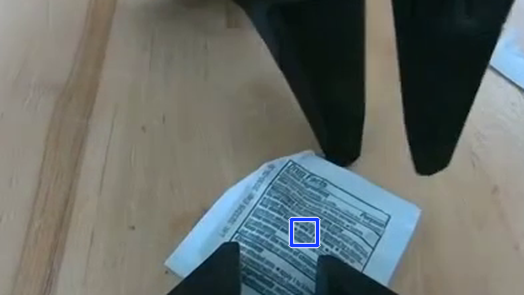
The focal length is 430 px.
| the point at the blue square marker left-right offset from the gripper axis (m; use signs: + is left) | -0.008 |
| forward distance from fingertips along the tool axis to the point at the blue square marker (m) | 0.011 |
